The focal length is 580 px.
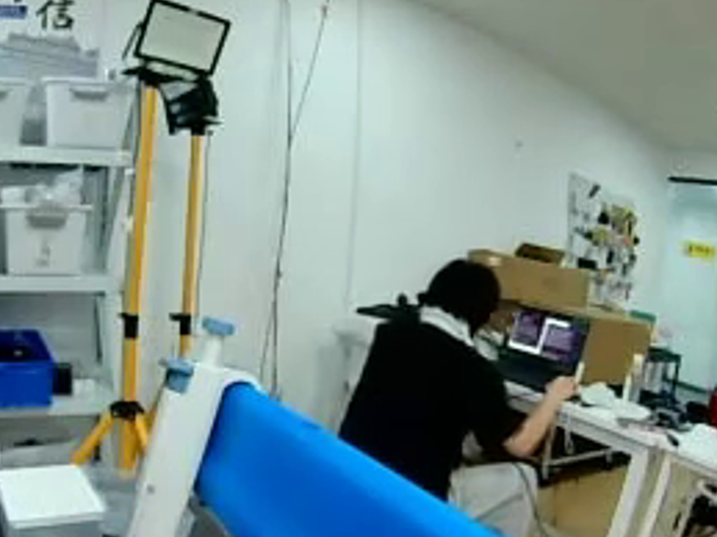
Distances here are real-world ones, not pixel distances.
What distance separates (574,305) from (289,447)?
3787 mm

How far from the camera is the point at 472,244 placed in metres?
3.558

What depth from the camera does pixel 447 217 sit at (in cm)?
340.8

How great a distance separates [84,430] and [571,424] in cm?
180.7

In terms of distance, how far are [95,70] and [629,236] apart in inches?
171.81

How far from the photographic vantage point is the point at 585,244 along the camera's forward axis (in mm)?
4334

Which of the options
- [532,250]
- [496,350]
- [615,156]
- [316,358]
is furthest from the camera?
[615,156]

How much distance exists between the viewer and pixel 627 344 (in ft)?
10.499

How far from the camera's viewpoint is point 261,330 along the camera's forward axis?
2.711 m

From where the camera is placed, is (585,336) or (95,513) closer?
(95,513)

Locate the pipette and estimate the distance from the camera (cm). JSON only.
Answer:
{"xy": [153, 483], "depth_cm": 28.4}

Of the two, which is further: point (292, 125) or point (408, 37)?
point (408, 37)

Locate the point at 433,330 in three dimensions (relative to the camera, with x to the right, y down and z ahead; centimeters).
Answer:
(20.3, 15.8, 156.3)

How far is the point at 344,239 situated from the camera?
297.6 centimetres

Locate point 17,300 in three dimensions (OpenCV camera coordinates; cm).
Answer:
(-134.6, 9.3, 205.2)

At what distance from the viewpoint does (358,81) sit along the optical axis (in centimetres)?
298.9

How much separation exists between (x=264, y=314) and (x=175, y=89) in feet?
3.769

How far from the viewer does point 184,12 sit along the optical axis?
5.236 feet
